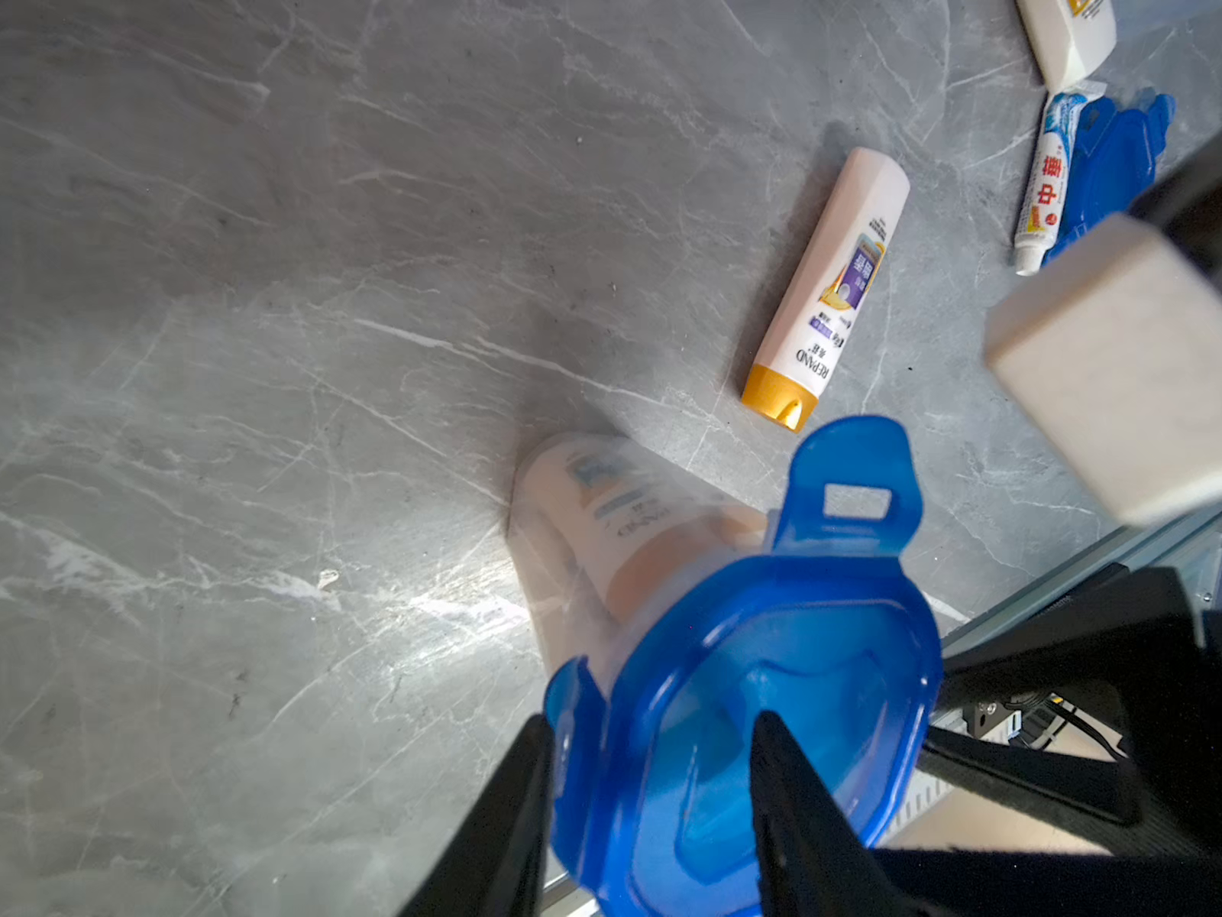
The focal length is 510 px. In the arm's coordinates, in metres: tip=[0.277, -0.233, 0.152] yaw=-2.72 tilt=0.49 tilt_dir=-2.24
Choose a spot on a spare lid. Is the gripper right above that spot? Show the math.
Spare lid: pixel (1122, 150)
Spot straight below the gripper: (656, 740)
Gap right in the image ≈ 0.376 m
Gap up in the image ≈ 0.160 m
Image right, in the arm's axes = (cos(yaw), sin(yaw)) = (cos(-2.72), sin(-2.72)) = (-0.912, -0.409)
Image up, in the arm's axes = (-sin(yaw), cos(yaw)) = (0.409, -0.912)
Move = gap right × image right + gap up × image up = 0.376 × (-0.912, -0.409) + 0.160 × (0.409, -0.912) = (-0.277, -0.300) m
Target = tip + move = (0.277, -0.233) + (-0.277, -0.300) = (0.000, -0.533) m
Distance to move = √((-0.277)² + (-0.300)²) = 0.408 m
Lined up (within 0.02 m)? 0.408 ≥ 0.02, so no
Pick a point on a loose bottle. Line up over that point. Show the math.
Loose bottle: pixel (828, 277)
Spot straight below the gripper: (656, 740)
Gap right in the image ≈ 0.137 m
Gap up in the image ≈ 0.085 m
Image right, in the arm's axes = (cos(yaw), sin(yaw)) = (cos(-2.72), sin(-2.72)) = (-0.912, -0.409)
Image up, in the arm's axes = (-sin(yaw), cos(yaw)) = (0.409, -0.912)
Move = gap right × image right + gap up × image up = 0.137 × (-0.912, -0.409) + 0.085 × (0.409, -0.912) = (-0.090, -0.134) m
Target = tip + move = (0.277, -0.233) + (-0.090, -0.134) = (0.187, -0.367) m
Distance to move = √((-0.090)² + (-0.134)²) = 0.161 m
Lined up already (within 0.02 m)? 0.161 ≥ 0.02, so no
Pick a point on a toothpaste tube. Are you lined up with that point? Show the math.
Toothpaste tube: pixel (1044, 174)
Spot straight below the gripper: (656, 740)
Gap right in the image ≈ 0.302 m
Gap up in the image ≈ 0.142 m
Image right, in the arm's axes = (cos(yaw), sin(yaw)) = (cos(-2.72), sin(-2.72)) = (-0.912, -0.409)
Image up, in the arm's axes = (-sin(yaw), cos(yaw)) = (0.409, -0.912)
Move = gap right × image right + gap up × image up = 0.302 × (-0.912, -0.409) + 0.142 × (0.409, -0.912) = (-0.217, -0.253) m
Target = tip + move = (0.277, -0.233) + (-0.217, -0.253) = (0.060, -0.486) m
Distance to move = √((-0.217)² + (-0.253)²) = 0.333 m
Lined up (within 0.02 m)? 0.333 ≥ 0.02, so no
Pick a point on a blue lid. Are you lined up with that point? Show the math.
Blue lid: pixel (772, 674)
Spot straight below the gripper: (656, 740)
Gap right in the image ≈ 0.023 m
Gap up in the image ≈ 0.009 m
Image right, in the arm's axes = (cos(yaw), sin(yaw)) = (cos(-2.72), sin(-2.72)) = (-0.912, -0.409)
Image up, in the arm's axes = (-sin(yaw), cos(yaw)) = (0.409, -0.912)
Move = gap right × image right + gap up × image up = 0.023 × (-0.912, -0.409) + 0.009 × (0.409, -0.912) = (-0.017, -0.018) m
Target = tip + move = (0.277, -0.233) + (-0.017, -0.018) = (0.260, -0.251) m
Distance to move = √((-0.017)² + (-0.018)²) = 0.025 m
Lined up (within 0.02 m)? 0.025 ≥ 0.02, so no
